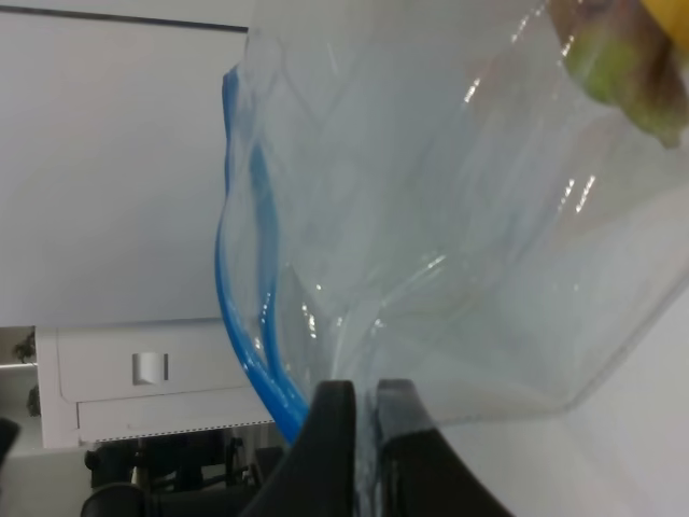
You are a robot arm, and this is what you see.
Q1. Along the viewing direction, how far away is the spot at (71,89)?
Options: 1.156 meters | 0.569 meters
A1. 0.569 meters

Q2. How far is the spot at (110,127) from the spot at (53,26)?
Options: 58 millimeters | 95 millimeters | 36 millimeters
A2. 95 millimeters

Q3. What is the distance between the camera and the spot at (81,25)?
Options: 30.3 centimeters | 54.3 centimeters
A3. 54.3 centimeters

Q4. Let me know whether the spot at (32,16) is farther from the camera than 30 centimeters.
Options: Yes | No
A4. Yes

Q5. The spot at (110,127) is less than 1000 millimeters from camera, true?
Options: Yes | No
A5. Yes

